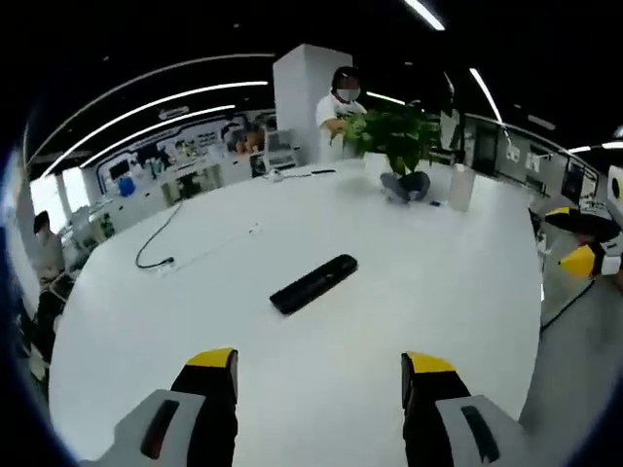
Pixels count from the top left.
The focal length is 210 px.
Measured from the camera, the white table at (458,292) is 0.27 m away.
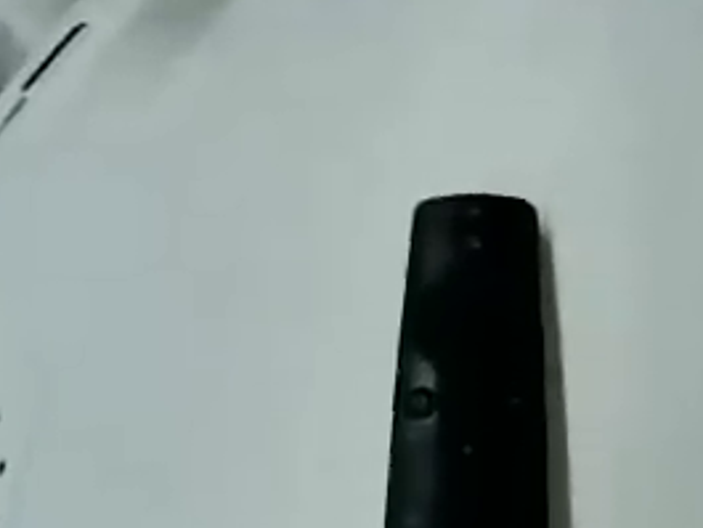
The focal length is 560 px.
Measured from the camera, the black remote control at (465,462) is 0.12 m away.
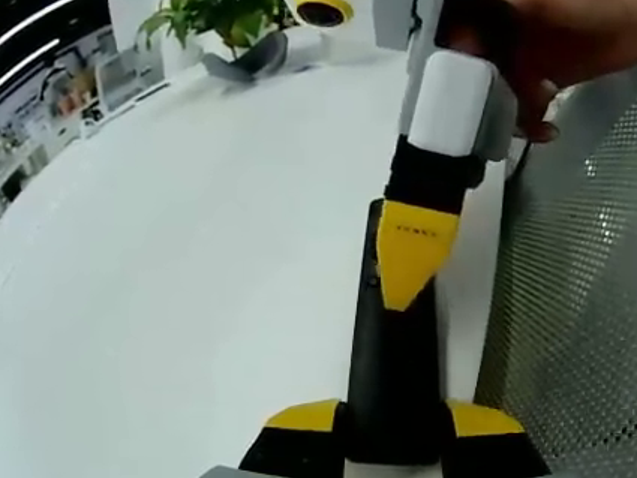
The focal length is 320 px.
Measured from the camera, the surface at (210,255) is 0.22 m away.
